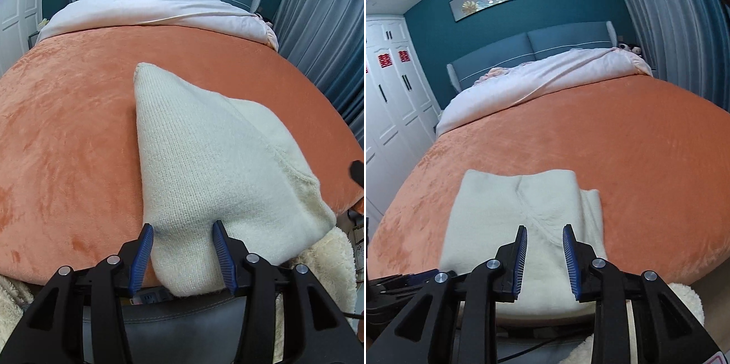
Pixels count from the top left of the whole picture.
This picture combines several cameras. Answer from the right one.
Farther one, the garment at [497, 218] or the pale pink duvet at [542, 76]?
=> the pale pink duvet
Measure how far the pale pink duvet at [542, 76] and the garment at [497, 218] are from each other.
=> 109.5 cm
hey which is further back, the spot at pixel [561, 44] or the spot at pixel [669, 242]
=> the spot at pixel [561, 44]
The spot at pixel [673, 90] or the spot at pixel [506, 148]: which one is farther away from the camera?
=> the spot at pixel [673, 90]
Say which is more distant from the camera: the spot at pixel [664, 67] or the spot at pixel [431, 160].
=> the spot at pixel [664, 67]
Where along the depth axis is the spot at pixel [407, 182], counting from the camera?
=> 66.9 cm
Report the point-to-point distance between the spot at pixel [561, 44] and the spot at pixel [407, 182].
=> 189.6 cm
